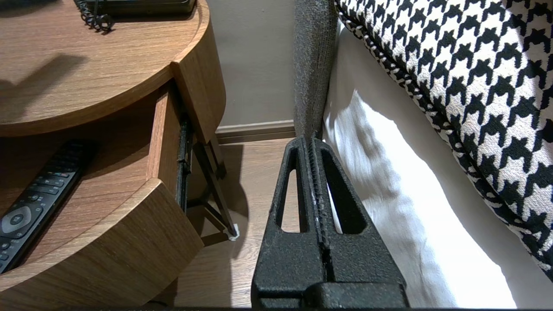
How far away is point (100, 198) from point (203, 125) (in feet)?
0.548

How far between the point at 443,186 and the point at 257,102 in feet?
2.460

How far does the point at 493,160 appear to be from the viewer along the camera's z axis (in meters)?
0.183

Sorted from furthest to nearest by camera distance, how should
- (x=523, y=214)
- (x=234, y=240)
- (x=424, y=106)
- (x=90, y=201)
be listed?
(x=234, y=240) → (x=90, y=201) → (x=424, y=106) → (x=523, y=214)

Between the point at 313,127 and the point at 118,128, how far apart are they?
318 mm

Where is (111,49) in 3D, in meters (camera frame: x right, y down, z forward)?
(-0.228, -0.146, 0.378)

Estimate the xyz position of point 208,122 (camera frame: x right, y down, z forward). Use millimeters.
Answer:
(-109, -54, 436)

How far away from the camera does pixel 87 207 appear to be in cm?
31.9

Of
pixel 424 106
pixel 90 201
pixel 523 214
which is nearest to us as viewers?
pixel 523 214

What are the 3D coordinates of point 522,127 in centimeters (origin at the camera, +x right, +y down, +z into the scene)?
(14.6, -1.7, 16.3)

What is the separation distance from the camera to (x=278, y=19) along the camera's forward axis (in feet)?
2.355

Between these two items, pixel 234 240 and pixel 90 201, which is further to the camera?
pixel 234 240

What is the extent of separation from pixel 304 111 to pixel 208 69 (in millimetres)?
178

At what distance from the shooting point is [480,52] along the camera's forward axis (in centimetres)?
18.7

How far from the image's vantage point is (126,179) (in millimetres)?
344

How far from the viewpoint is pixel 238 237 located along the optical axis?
86.0 centimetres

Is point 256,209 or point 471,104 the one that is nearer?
point 471,104

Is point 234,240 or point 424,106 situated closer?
point 424,106

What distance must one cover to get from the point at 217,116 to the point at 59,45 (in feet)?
0.783

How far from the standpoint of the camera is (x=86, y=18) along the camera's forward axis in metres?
0.404

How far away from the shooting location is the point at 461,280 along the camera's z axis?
0.799ft

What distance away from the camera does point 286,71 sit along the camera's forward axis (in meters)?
0.855

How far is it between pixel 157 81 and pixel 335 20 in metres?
0.246
